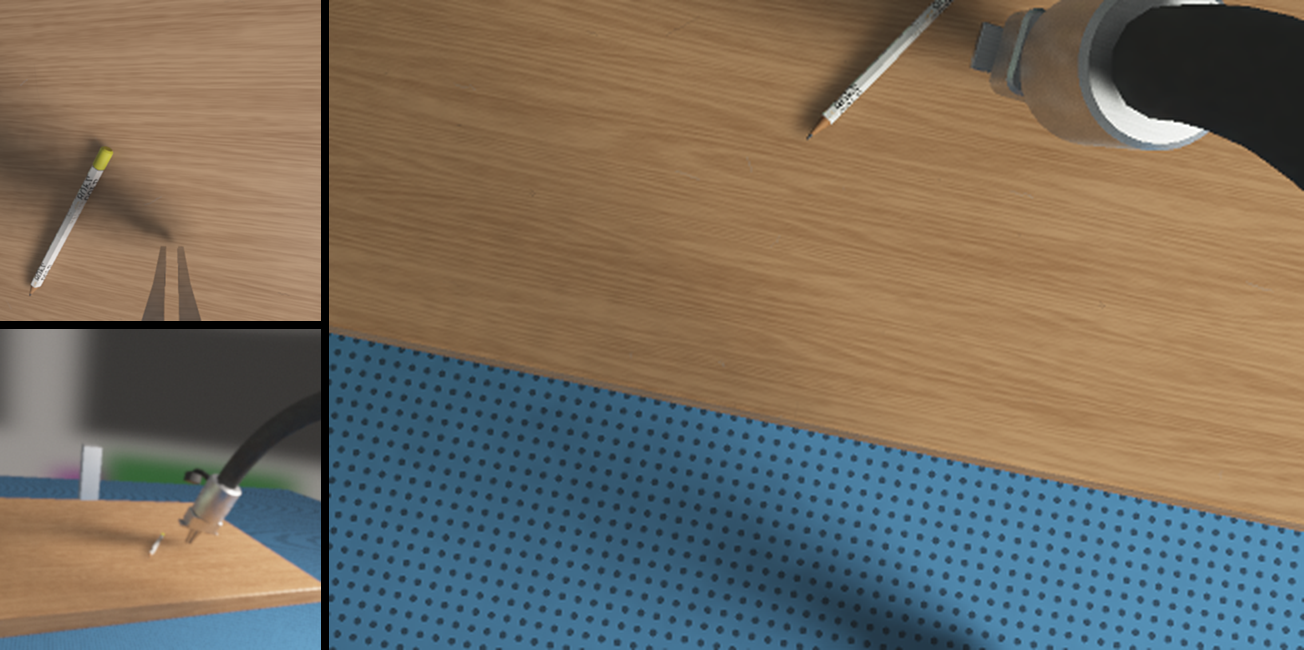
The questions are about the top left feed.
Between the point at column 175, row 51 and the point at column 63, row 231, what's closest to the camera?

the point at column 175, row 51

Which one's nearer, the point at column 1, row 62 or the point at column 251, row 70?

the point at column 251, row 70

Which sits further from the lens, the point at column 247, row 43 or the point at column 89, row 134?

the point at column 89, row 134

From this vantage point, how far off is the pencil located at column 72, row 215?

14.5 cm

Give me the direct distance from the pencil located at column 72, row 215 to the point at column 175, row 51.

10.9 cm

